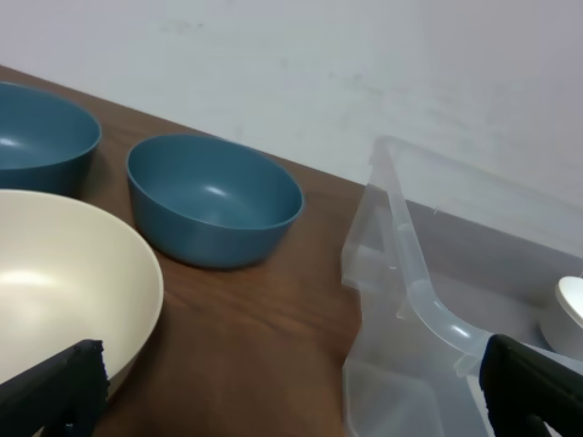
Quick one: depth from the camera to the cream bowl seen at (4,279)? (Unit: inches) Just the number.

10.5

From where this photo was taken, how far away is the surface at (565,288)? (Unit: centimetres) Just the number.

39.9

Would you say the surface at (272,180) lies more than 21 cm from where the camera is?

yes

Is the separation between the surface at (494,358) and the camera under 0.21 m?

yes

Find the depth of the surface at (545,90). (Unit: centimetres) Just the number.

53.7

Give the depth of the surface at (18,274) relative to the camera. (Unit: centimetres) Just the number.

27.2

